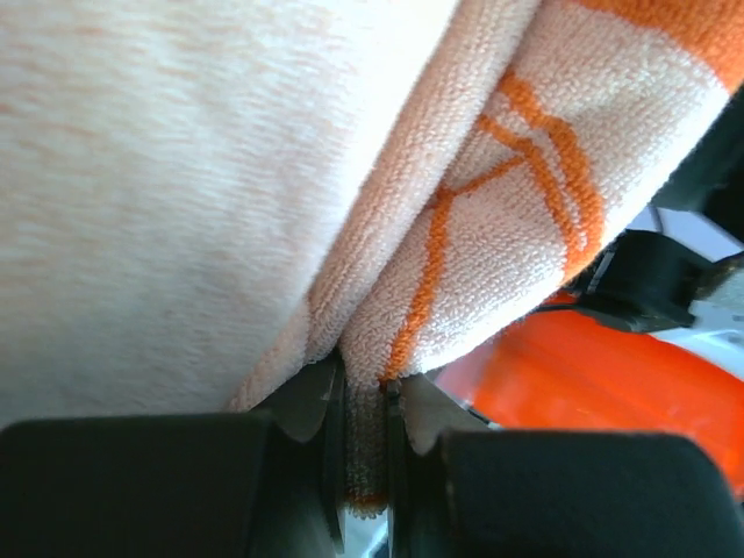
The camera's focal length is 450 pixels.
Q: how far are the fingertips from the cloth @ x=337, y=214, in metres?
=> 0.059 metres
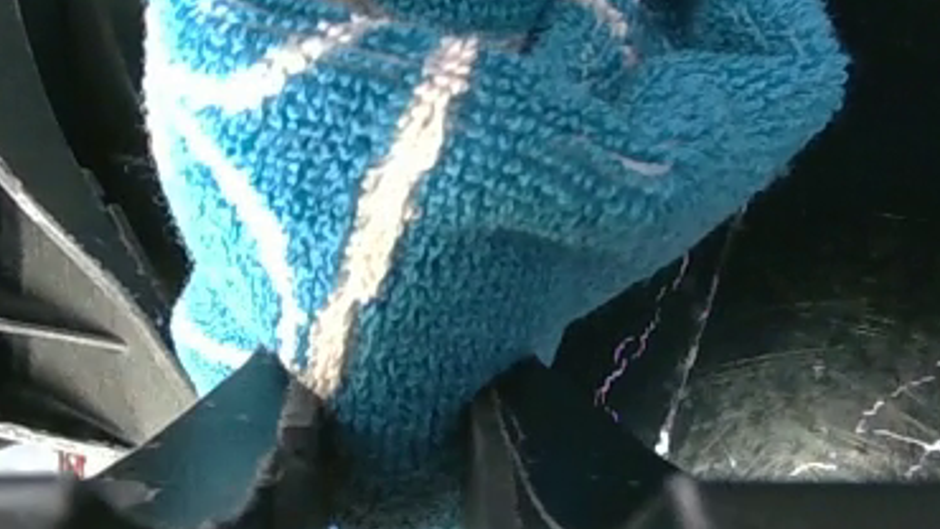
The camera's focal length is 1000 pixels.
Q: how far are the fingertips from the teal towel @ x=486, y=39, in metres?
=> 0.055 metres
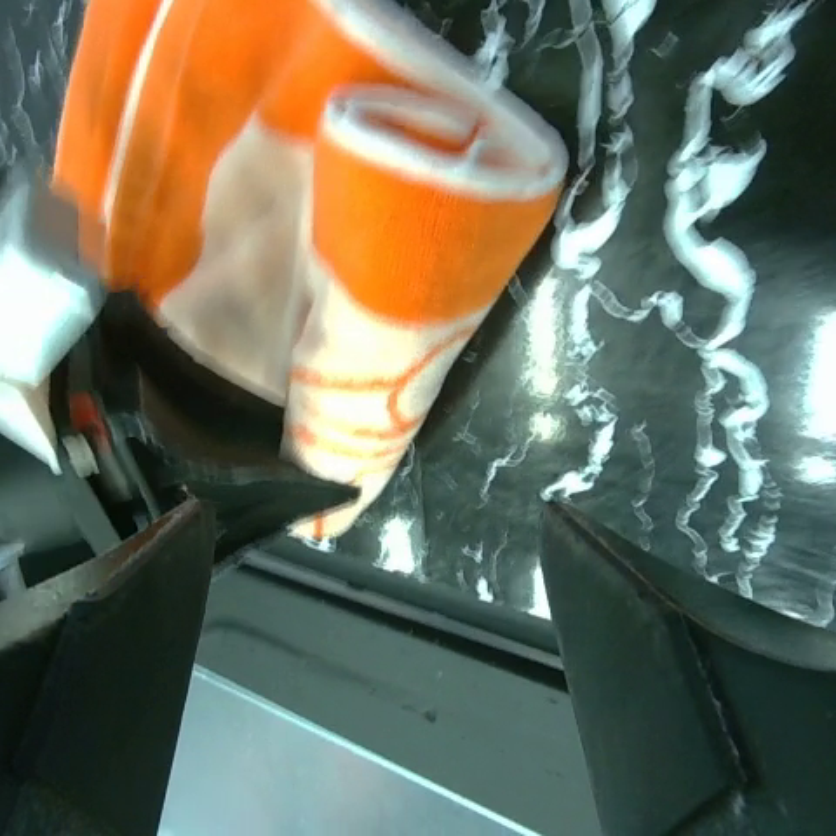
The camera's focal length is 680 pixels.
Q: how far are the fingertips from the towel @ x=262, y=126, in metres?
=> 0.202 metres
